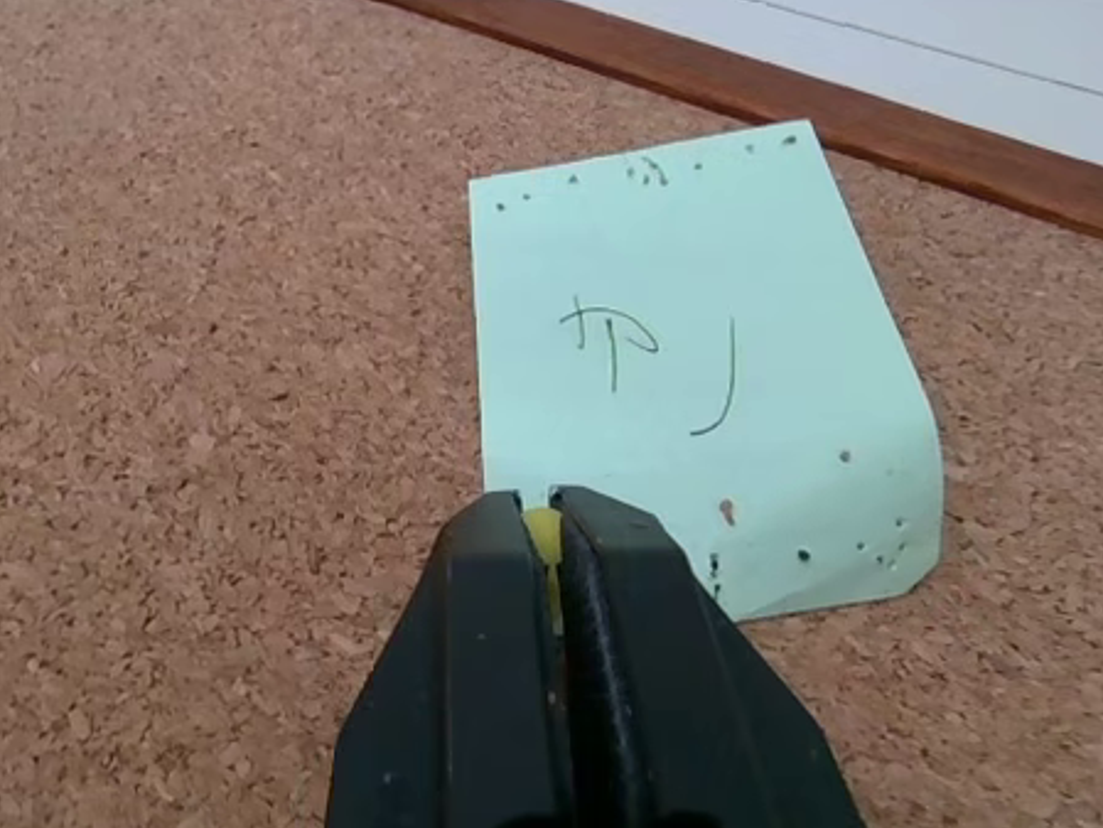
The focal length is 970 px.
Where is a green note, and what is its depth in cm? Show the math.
Location: (693, 359)
Edges: (482, 419), (904, 349)
Apparent size = √((904 − 482)² + (419 − 349)²) = 428 px
Actual size ≈ 5.1 cm
Depth = focal length × actual size ÷ apparent size = 970 × 5.1 ÷ 428 = 11.6 cm
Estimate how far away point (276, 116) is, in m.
0.164
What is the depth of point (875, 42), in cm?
21.9
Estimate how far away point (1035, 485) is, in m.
0.119
